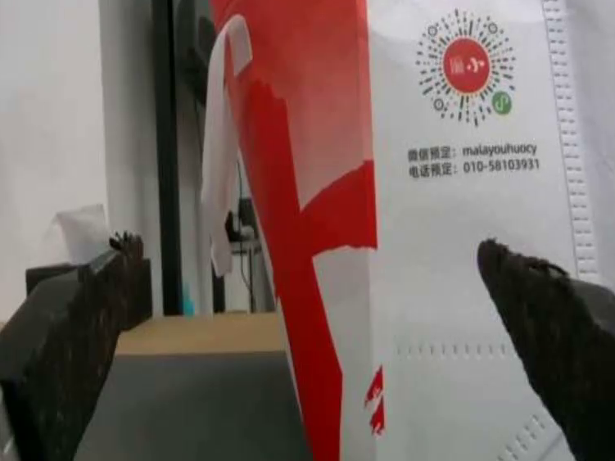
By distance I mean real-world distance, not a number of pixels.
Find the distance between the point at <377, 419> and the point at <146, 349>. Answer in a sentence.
The point at <377, 419> and the point at <146, 349> sit about 50.9 centimeters from each other.

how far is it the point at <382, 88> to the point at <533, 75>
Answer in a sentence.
The distance of the point at <382, 88> from the point at <533, 75> is about 7.1 centimeters.

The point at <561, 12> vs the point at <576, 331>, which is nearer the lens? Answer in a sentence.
The nearer to the camera, of the point at <561, 12> and the point at <576, 331>, is the point at <576, 331>.

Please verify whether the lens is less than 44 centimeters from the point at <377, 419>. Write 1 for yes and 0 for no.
1

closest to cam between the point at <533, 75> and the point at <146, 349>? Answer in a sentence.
Of the point at <146, 349> and the point at <533, 75>, the one nearer the lens is the point at <533, 75>.

